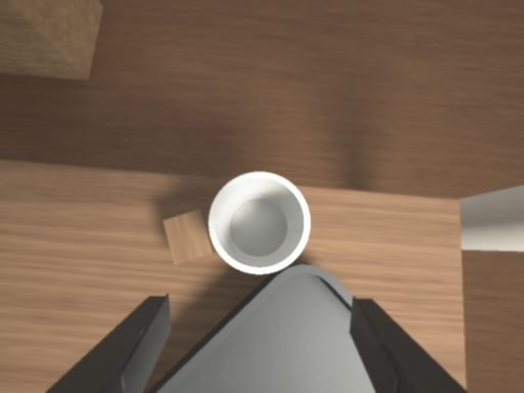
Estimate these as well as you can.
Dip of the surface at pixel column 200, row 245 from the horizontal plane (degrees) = 0
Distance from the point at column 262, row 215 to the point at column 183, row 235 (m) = 0.072
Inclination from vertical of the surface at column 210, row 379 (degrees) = 90
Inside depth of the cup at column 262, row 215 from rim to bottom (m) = 0.067
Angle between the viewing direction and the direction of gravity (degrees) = 10
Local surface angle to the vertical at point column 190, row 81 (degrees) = 90
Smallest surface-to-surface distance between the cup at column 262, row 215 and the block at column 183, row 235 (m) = 0.009
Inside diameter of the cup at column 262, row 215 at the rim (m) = 0.060
